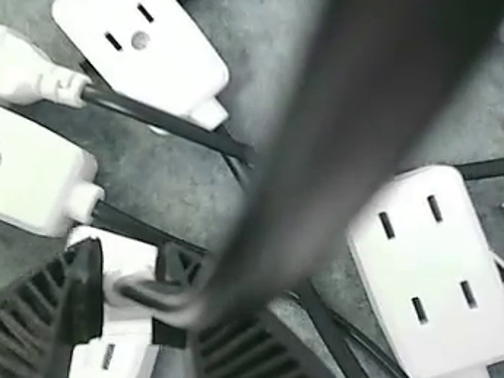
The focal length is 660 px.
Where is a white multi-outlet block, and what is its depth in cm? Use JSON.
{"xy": [120, 15], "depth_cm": 18.6}
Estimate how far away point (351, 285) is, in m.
0.184
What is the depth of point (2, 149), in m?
0.191
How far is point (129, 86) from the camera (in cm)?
18.7
